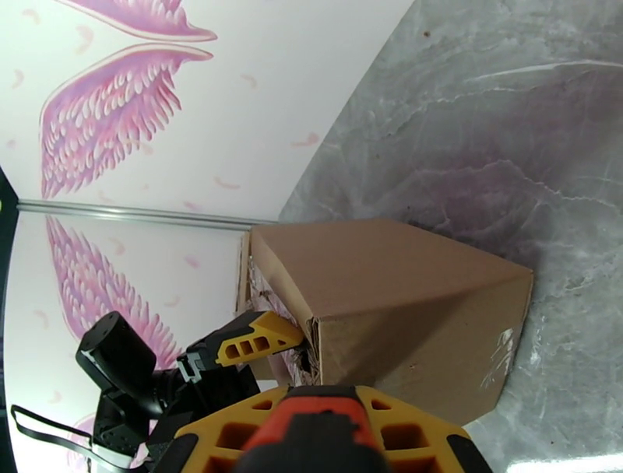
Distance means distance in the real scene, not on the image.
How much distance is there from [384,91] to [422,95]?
0.103 meters

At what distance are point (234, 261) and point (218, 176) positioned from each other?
282 mm

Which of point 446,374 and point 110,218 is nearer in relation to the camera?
point 446,374

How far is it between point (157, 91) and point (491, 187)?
575mm

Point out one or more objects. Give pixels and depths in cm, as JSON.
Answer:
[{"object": "knife handle", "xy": [316, 420], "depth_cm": 7.0}, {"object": "box", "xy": [405, 312], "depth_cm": 16.5}]

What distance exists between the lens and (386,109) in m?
0.450

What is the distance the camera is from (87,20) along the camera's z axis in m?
0.328

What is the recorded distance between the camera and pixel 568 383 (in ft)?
0.529

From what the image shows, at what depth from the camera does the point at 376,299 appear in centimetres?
17.1

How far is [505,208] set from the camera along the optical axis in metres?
0.249

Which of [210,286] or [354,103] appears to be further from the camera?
[210,286]

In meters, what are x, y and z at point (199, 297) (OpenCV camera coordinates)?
(-0.343, 0.174, 0.890)

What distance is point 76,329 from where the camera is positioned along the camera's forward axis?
719 mm

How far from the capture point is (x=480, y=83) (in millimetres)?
275

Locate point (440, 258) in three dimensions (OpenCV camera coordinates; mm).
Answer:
(89, 16, 232)

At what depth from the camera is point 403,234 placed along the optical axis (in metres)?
0.308

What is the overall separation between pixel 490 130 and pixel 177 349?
883mm

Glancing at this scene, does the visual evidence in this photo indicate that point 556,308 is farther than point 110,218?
No
